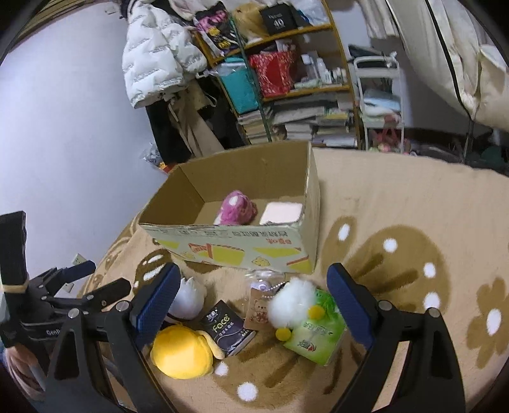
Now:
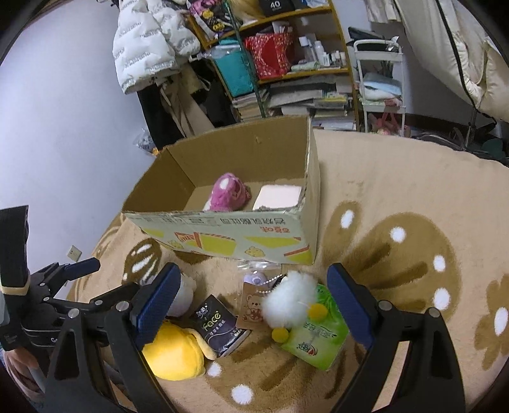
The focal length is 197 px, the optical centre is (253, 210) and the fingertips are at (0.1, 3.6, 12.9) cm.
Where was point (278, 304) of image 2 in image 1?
[282, 306]
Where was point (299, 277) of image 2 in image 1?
[300, 282]
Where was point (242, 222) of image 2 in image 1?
[251, 235]
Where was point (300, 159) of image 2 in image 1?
[301, 179]
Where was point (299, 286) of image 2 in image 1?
[300, 290]
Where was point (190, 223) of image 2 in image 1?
[204, 235]
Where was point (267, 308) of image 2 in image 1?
[271, 311]
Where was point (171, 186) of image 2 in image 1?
[182, 201]
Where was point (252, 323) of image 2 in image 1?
[258, 324]
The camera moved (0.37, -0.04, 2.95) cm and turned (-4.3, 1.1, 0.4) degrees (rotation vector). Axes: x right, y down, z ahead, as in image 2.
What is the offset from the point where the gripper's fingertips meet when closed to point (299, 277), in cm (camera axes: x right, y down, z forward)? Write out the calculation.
In image 1: (300, 282)
Lens distortion: too large to triangulate
Depth ≈ 16.9 cm
Right of the camera ≈ 4.1 cm
Down from the camera ≈ 6.1 cm
Offset = (right, down, depth) − fingertips = (4.1, 6.1, 16.9) − (0.1, 3.6, 12.9) = (4.0, 2.5, 4.0) cm
Is that point where the fingertips would close? no
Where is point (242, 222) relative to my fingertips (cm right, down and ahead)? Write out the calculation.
In image 1: (251, 235)
Lens distortion: small
Without the rotation = (251, 235) rotated by (4.3, -1.1, -0.4) degrees = (247, 220)
Disparity in x = 247 − 242 = 5 px, too small to triangulate
Depth ≈ 16.5 cm
Right of the camera = (x − centre x) × depth ÷ focal length = (242 − 253) × 16.5 ÷ 197 = -0.9 cm
Down from the camera = (y − centre y) × depth ÷ focal length = (222 − 210) × 16.5 ÷ 197 = 1.0 cm
Offset = (right, down, depth) − fingertips = (-0.9, 1.0, 16.5) − (0.1, 3.6, 12.9) = (-1.0, -2.6, 3.6) cm
Is that point where the fingertips would close? no
